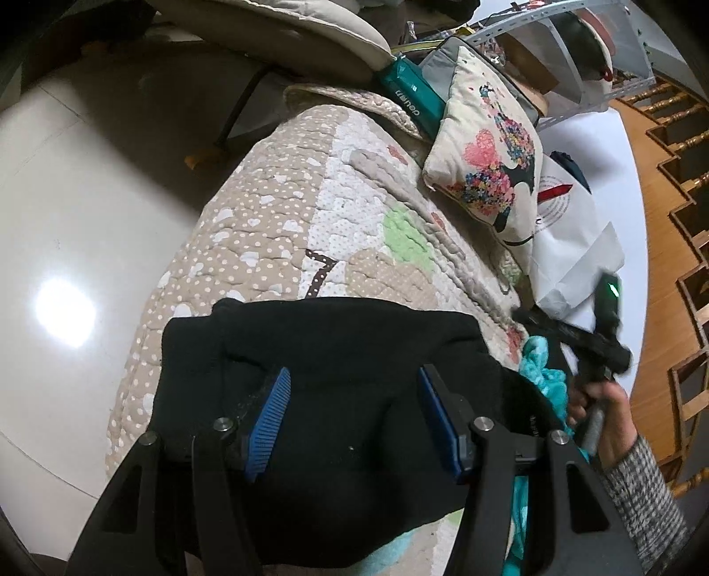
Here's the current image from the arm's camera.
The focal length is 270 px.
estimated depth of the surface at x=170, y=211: 0.44 m.
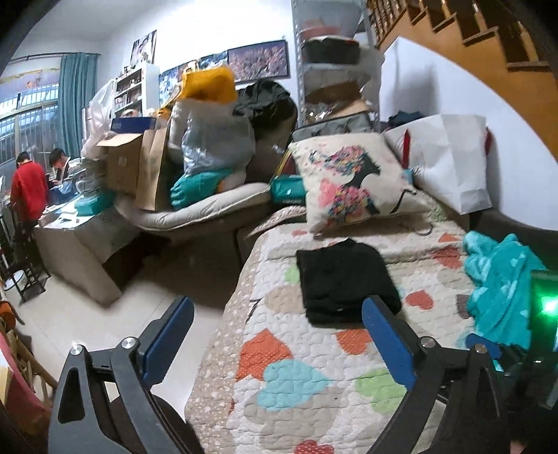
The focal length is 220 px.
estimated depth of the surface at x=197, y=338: 0.71 m.
